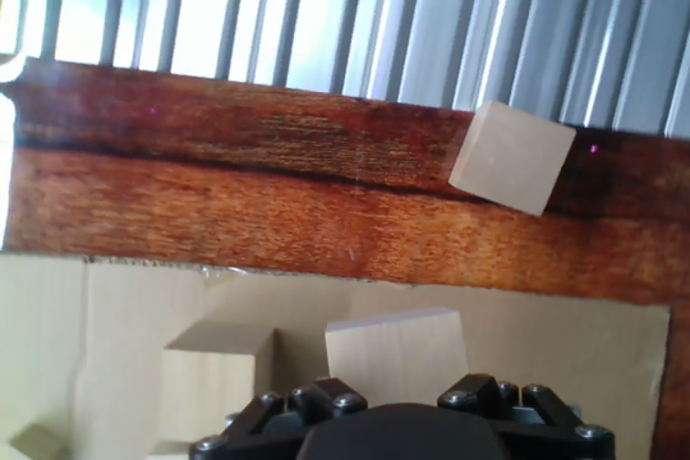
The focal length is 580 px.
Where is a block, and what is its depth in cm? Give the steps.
Pixel: (515, 147)
Edge pixels: (495, 201), (528, 114)
Apparent size = sqrt((528 - 495)^2 + (201 - 114)^2) = 93 px
Real size: about 5.8 cm
Depth = focal length * real size / apparent size = 580 * 5.8 / 93 = 36.2 cm
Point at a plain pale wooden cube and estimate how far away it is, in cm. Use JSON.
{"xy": [217, 359], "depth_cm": 36.5}
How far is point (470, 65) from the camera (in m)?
0.414
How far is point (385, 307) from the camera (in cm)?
42.9
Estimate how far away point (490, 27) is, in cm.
41.1
